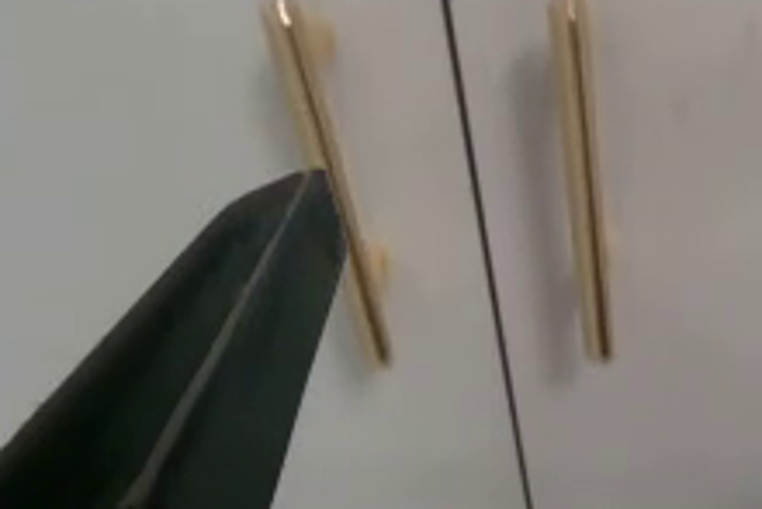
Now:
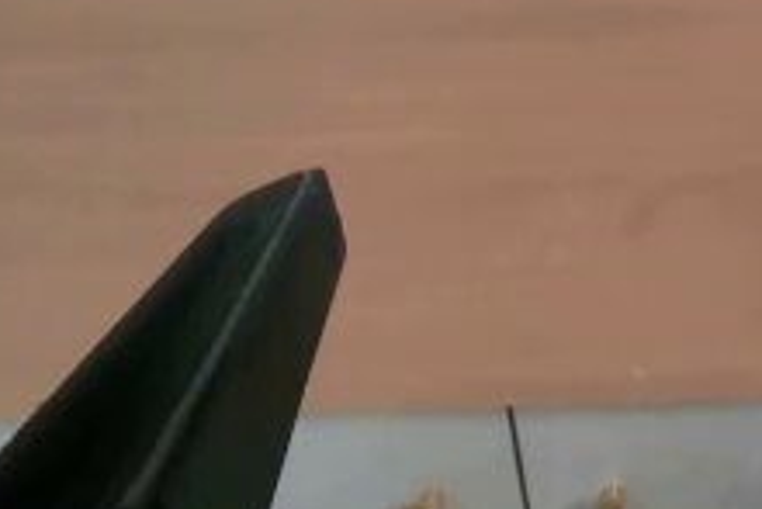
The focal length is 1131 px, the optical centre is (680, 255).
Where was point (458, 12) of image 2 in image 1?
out of view
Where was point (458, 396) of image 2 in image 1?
out of view
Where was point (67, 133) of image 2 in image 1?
out of view
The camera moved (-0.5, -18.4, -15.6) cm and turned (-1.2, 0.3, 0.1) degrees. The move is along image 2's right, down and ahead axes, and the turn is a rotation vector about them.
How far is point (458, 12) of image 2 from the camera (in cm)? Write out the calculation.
Same point in image 1: out of view, so can't triangulate
Depth by eye ≈ 62.2 cm
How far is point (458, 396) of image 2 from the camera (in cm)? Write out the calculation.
Same point in image 1: out of view, so can't triangulate
Depth by eye ≈ 41.8 cm
